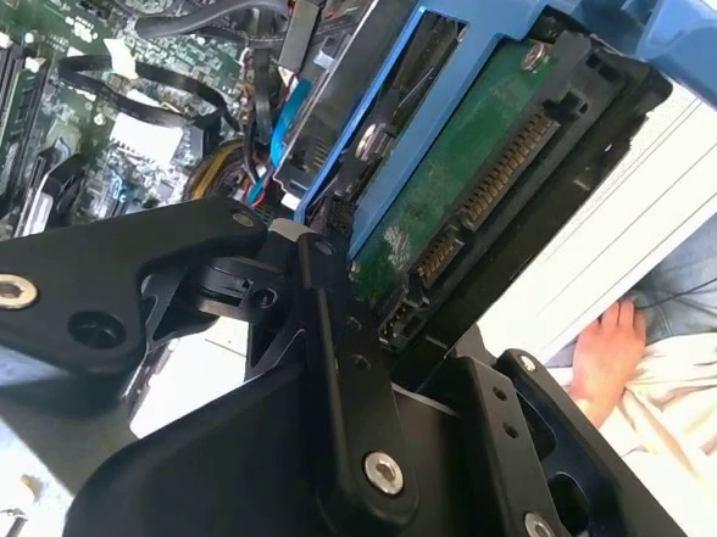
[request] Can you tell how far the surface at (18, 298) is from the camera? Reply in plain English.
[reply] I'd estimate 6.2 cm.
[request] Measure how far the surface at (153, 286) and the surface at (450, 88) are from each other. Reply in plain English.
[reply] About 8.3 cm apart.
[request] What's the distance from my viewpoint to the surface at (583, 121)? Reply in plain English.
[reply] I'd say 8.4 cm.
[request] So how far away from us is the surface at (606, 499) in this picture? Reply in plain English.
[reply] About 8.9 cm.
[request] Would you say the surface at (153, 286) sits under 23 cm away from the camera?
[reply] Yes.
[request] Tell me which of the surface at (435, 14) and the surface at (450, 88) sits nearer to the lens. Reply in plain English.
[reply] The surface at (450, 88), by the look of it.
